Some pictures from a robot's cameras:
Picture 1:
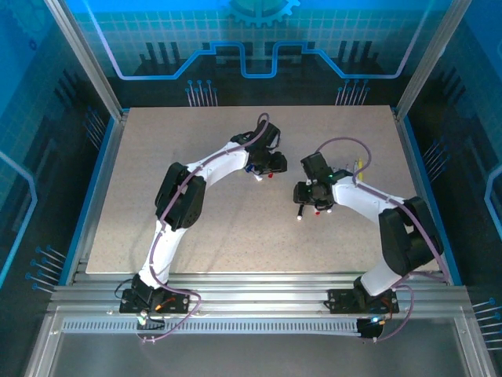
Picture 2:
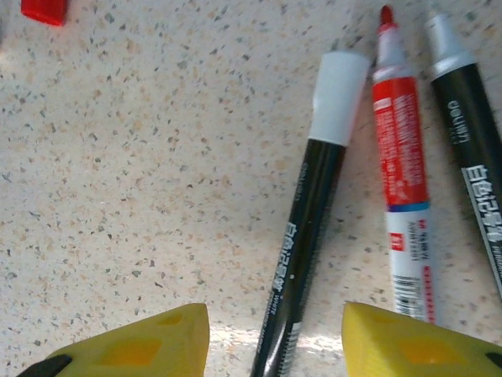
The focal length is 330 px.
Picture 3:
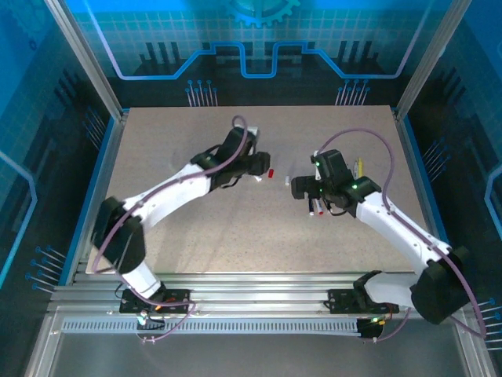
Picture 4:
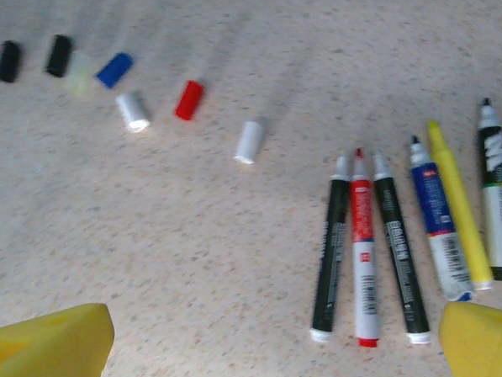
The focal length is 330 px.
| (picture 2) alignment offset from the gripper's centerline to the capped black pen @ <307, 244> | Right 0.012 m, up 0.003 m |
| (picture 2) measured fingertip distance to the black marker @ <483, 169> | 0.082 m |
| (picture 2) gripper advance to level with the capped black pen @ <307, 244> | 0.033 m |
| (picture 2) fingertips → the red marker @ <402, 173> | 0.064 m |
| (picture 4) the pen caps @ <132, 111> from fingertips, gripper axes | Left 0.120 m, up 0.014 m, forward 0.215 m |
